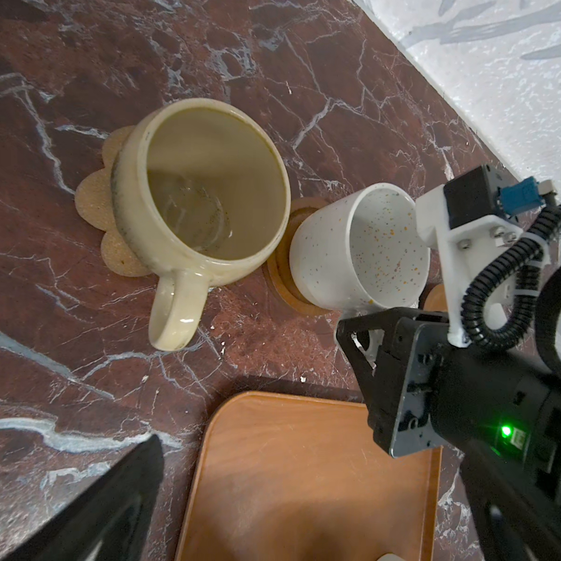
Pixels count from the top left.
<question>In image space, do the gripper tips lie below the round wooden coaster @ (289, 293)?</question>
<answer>yes</answer>
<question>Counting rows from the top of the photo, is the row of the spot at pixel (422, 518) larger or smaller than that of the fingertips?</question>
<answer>larger</answer>
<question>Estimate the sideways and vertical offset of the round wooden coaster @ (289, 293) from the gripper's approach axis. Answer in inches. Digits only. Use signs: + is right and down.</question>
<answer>-0.7, 2.1</answer>
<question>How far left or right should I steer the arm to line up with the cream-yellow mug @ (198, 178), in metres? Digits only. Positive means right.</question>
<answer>-0.081</answer>
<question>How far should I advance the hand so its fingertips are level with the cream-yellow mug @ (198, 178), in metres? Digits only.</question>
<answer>0.183</answer>
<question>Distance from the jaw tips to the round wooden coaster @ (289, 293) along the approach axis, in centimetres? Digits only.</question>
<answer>19.3</answer>
